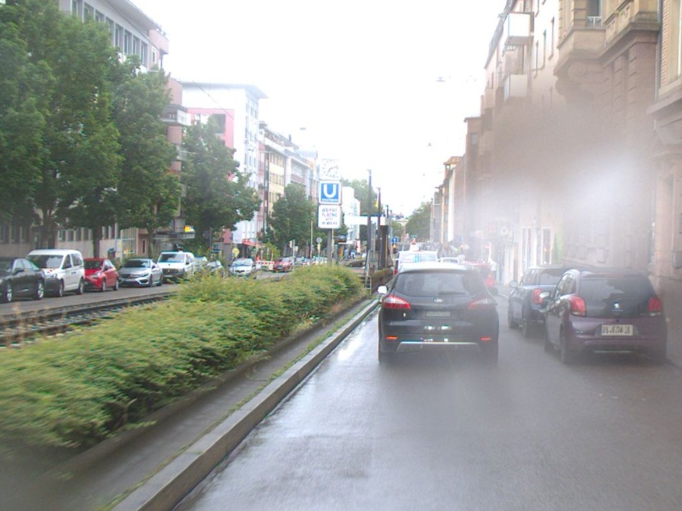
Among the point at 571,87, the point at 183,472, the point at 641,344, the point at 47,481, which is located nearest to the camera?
the point at 47,481

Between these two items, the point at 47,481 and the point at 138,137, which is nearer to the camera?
the point at 47,481

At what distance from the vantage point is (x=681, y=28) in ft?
79.5

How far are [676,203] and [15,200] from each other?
28.9m

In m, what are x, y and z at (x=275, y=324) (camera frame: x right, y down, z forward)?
(-0.97, 0.98, 16.18)

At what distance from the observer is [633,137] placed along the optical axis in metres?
28.5

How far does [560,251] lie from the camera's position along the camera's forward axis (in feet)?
147

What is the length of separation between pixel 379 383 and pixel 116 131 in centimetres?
3755

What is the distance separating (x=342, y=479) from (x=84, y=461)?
1892 mm

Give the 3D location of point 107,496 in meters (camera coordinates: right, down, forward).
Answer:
(-1.36, 1.34, 6.39)

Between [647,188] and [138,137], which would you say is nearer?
[647,188]

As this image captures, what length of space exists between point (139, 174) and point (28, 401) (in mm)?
50054

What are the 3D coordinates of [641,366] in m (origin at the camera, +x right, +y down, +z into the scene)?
(4.63, 1.64, 16.06)

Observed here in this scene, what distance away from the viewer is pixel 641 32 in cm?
2802

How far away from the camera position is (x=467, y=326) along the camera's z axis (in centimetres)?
1470

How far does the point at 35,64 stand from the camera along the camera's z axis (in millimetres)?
49834

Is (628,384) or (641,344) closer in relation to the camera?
(628,384)

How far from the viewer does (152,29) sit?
80.6 metres

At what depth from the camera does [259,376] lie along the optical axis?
12.8 meters

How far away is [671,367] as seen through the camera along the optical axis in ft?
51.9

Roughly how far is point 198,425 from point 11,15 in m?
36.6

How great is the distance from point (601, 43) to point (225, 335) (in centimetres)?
2514

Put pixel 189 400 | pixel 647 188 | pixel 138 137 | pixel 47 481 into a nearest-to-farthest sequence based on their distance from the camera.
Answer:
pixel 47 481
pixel 189 400
pixel 647 188
pixel 138 137
